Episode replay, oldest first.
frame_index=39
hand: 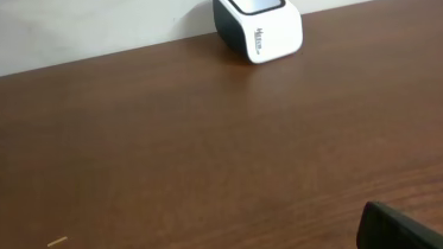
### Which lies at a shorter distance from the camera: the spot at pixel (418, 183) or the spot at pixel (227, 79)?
Looks like the spot at pixel (418, 183).

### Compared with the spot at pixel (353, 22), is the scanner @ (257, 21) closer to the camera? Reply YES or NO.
YES

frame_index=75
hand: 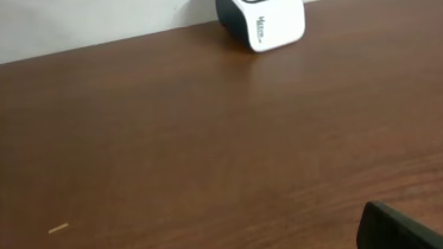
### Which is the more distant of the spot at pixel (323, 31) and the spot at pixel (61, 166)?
That would be the spot at pixel (323, 31).

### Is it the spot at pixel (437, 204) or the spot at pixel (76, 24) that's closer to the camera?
The spot at pixel (437, 204) is nearer the lens.

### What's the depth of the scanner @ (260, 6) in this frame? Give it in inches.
That's 20.1 inches.

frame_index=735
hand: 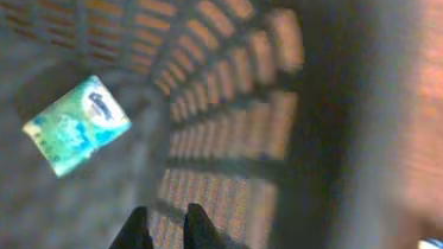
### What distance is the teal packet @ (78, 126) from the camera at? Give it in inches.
11.8 inches, roughly.

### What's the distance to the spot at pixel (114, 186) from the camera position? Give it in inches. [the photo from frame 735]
The depth is 12.7 inches.

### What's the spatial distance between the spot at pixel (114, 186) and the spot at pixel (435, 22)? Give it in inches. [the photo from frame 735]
~16.8 inches

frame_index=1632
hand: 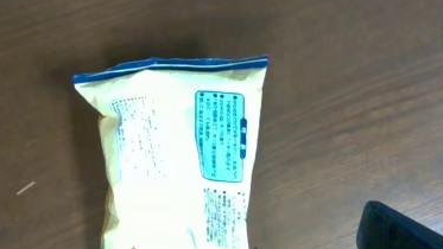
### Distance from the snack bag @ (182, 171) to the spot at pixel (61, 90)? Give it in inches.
Best guess: 5.0 inches.

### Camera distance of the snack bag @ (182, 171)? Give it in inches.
The snack bag @ (182, 171) sits about 10.2 inches away.

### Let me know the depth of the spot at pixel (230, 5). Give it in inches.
Maybe 12.9 inches.

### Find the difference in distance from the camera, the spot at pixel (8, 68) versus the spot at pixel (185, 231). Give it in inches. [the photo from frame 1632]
1.6 inches farther.

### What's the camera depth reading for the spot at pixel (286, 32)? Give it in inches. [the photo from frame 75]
The spot at pixel (286, 32) sits about 21.3 inches away.

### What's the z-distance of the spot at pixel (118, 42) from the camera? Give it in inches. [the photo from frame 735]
That's 11.3 inches.

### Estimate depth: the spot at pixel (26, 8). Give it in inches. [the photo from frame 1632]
About 12.0 inches from the camera.

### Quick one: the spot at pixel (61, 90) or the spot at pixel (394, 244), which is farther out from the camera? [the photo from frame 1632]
The spot at pixel (61, 90) is the more distant one.

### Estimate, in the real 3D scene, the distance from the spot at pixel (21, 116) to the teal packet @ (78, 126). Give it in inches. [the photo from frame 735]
It's about 2.2 inches.

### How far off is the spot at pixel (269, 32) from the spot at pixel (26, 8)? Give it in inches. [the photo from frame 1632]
It comes to 8.2 inches.

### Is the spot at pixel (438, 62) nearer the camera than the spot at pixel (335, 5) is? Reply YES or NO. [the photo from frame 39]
YES

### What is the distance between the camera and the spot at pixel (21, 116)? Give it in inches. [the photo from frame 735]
About 12.2 inches.

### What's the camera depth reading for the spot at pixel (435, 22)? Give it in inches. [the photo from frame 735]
Estimated at 19.4 inches.

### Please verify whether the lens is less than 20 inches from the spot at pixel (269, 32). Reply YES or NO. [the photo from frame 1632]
YES

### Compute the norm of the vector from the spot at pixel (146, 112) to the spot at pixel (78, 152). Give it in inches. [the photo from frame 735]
Estimated: 2.7 inches.

